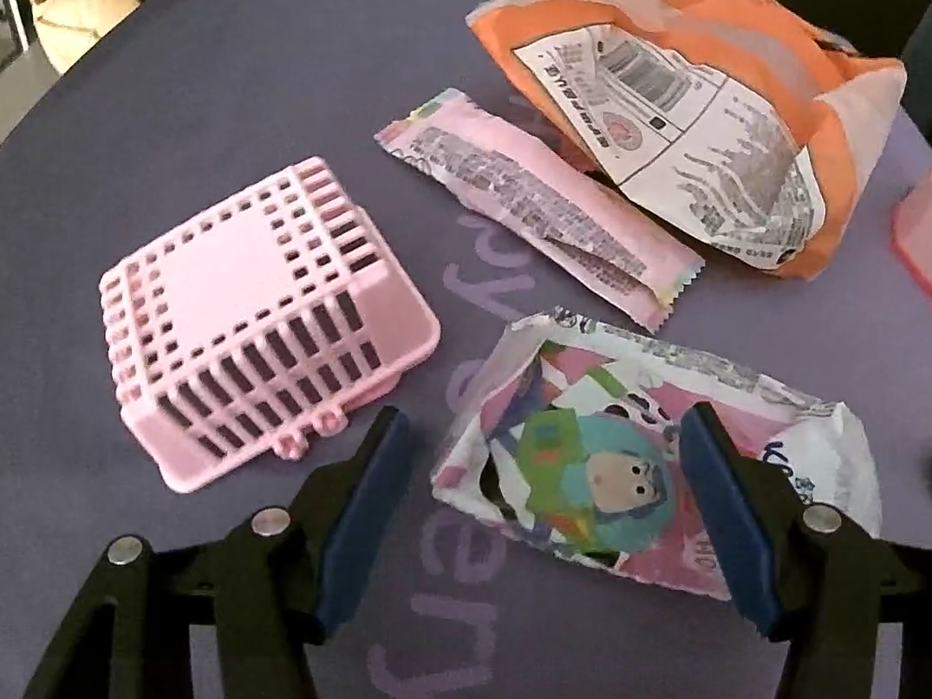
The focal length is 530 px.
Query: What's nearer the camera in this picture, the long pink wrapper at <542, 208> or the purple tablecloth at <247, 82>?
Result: The long pink wrapper is closer.
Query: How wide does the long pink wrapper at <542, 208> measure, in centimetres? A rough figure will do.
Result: Best guess: 3 cm.
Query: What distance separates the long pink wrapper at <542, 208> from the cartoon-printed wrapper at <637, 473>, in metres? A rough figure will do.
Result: That's roughly 0.08 m.
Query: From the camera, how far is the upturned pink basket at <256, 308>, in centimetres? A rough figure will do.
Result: About 10 cm from the camera.
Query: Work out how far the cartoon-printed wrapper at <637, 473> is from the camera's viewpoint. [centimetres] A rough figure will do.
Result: Depth: 12 cm.
